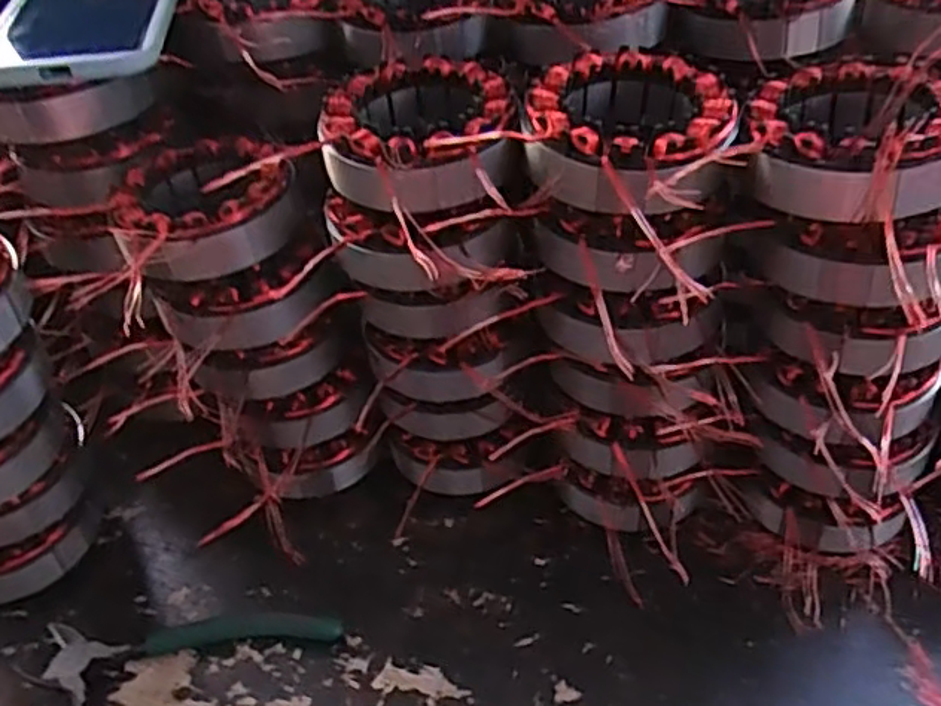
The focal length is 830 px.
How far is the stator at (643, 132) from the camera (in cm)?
34.7
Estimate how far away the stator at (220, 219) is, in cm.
39.9
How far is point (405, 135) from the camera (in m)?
0.348
